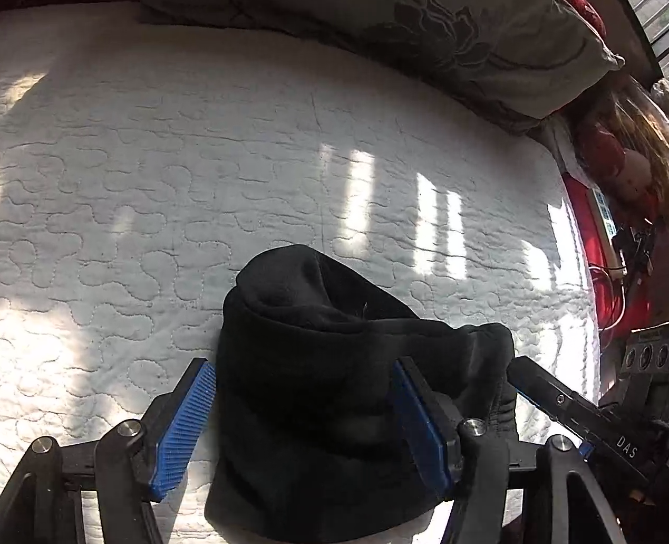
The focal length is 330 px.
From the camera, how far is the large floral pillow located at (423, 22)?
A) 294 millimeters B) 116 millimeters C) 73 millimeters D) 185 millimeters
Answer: A)
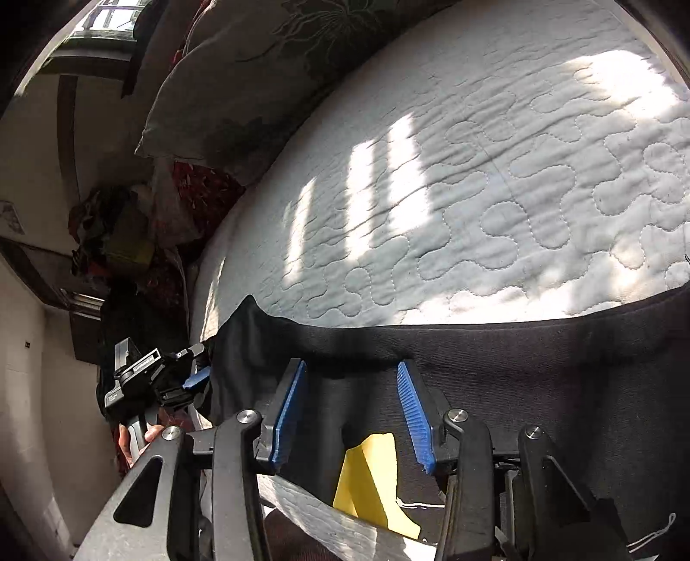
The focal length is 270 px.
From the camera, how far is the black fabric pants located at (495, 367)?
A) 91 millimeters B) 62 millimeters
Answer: A)
